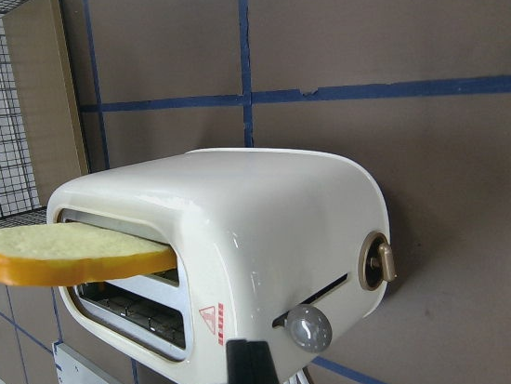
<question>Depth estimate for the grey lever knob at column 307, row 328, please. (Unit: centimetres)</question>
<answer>21.4 cm</answer>
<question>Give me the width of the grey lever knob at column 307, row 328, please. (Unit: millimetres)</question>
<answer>25 mm</answer>
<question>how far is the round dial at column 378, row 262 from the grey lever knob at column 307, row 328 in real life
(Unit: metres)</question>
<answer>0.097 m</answer>
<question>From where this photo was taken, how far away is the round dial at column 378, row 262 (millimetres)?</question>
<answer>285 mm</answer>
